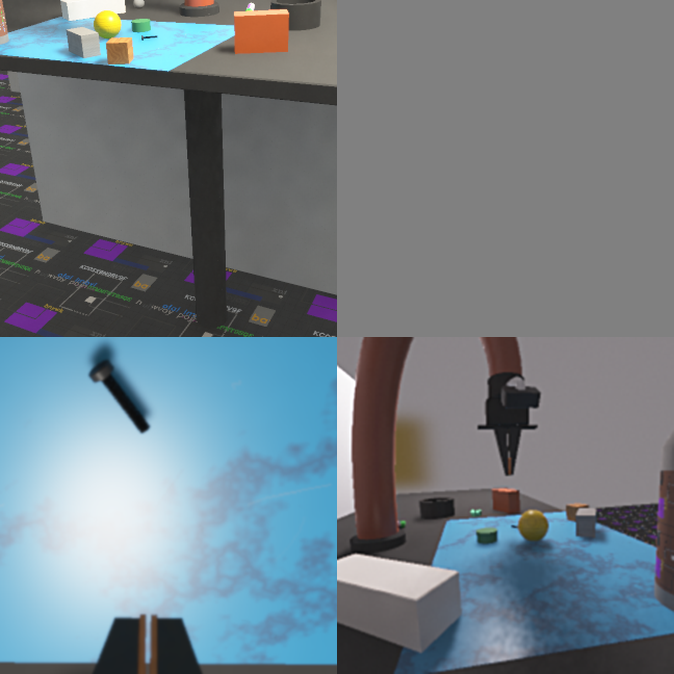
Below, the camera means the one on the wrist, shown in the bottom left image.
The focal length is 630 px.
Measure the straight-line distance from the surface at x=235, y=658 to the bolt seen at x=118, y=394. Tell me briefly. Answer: 15.4 cm
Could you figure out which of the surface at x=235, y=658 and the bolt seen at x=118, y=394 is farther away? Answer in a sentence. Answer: The surface at x=235, y=658, it's more distant.
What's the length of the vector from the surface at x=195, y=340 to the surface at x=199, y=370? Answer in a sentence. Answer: That's roughly 1.2 cm.
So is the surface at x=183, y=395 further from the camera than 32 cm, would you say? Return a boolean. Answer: false
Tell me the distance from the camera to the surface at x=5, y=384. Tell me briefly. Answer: Depth: 23.4 cm.
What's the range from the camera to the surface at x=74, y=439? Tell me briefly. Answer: 24.8 cm.
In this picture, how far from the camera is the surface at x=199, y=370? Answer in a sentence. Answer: The surface at x=199, y=370 sits about 23.3 cm away.
